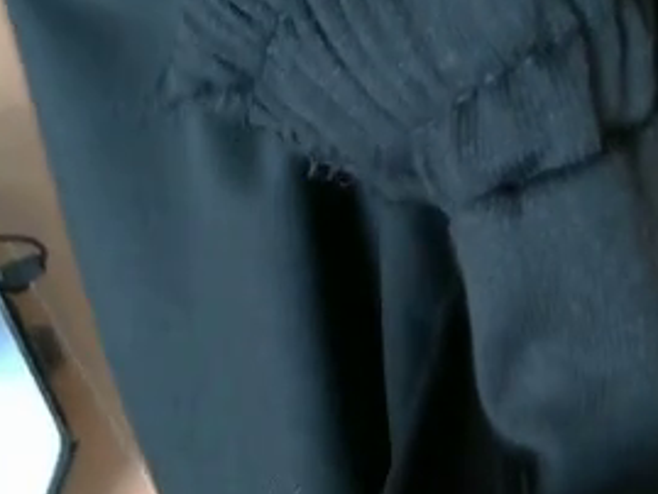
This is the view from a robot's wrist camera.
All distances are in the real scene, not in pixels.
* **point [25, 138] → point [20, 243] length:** 0.278 m.
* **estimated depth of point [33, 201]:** 1.140 m.
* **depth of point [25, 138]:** 1.155 m.
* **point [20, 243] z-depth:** 0.926 m.
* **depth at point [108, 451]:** 1.096 m.
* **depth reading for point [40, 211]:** 1.141 m.
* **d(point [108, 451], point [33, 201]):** 0.348 m.
